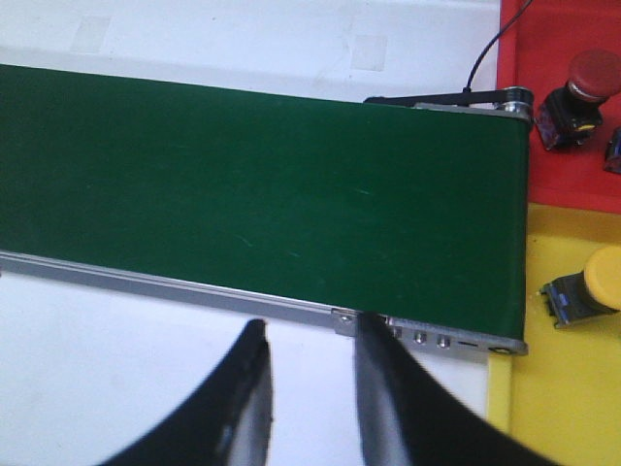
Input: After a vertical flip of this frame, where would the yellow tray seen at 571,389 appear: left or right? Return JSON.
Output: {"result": "right"}
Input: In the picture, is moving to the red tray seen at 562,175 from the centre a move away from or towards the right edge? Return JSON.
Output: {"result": "towards"}
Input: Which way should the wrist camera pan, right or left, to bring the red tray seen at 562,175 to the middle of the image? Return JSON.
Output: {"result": "right"}
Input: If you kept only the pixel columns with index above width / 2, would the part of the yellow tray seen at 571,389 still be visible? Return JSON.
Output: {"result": "yes"}
